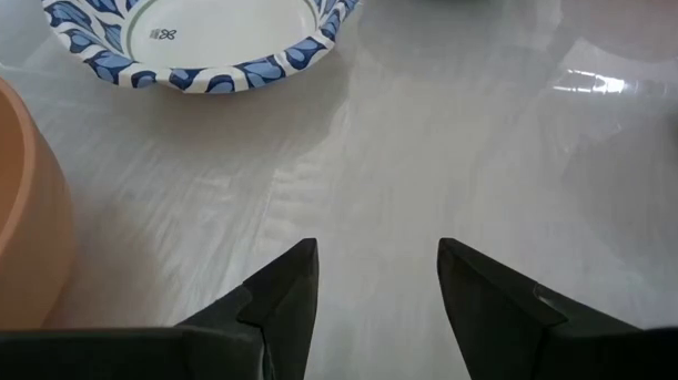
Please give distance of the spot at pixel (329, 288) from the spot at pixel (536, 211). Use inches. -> 5.2 inches
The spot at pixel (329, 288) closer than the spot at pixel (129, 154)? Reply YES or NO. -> YES
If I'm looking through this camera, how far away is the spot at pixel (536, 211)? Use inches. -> 8.4 inches
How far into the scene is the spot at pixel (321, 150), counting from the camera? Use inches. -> 9.1 inches
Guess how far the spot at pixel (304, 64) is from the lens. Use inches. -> 8.4 inches
